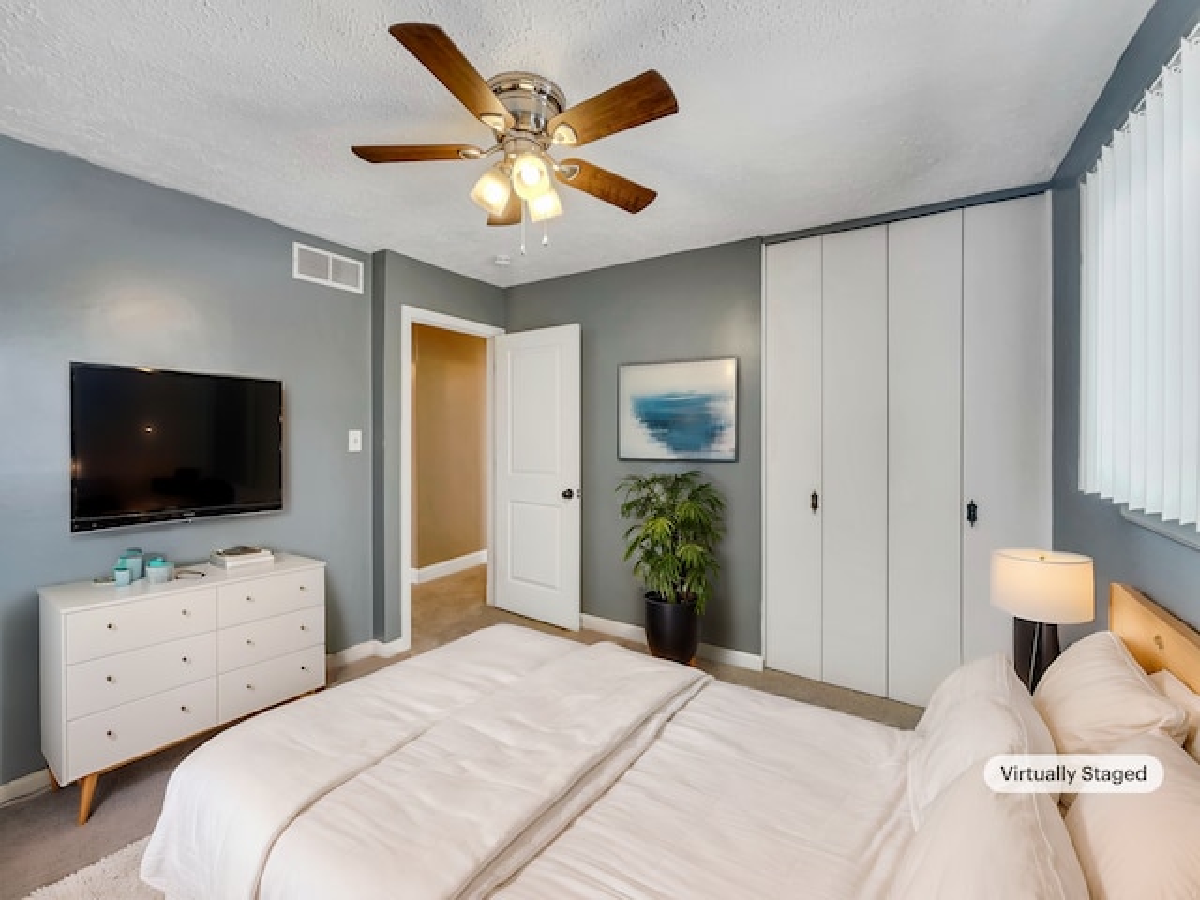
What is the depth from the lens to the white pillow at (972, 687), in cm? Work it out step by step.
Edges: (916, 727), (1029, 694)
Actual span across the view ≈ 30.3 cm
Span in the image = √((1029 − 916)² + (727 − 694)²) = 118 px
Focal length ≈ 540 px
Depth = focal length × actual span / span in the image = 540 × 30.3 / 118 = 138.7 cm
